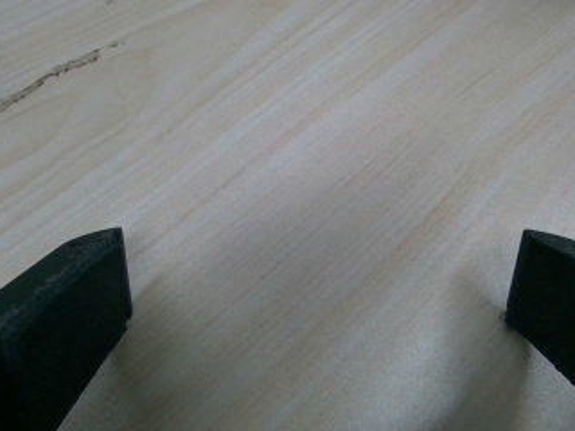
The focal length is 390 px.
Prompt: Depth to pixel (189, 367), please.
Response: The depth is 95mm.

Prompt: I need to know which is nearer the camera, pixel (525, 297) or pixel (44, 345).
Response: Pixel (44, 345) is the nearer one.

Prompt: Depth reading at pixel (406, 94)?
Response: It's roughly 135mm from the lens.

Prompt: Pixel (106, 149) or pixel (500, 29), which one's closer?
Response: Pixel (106, 149), by the look of it.

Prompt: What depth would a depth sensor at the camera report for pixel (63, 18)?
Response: Close to 148mm.

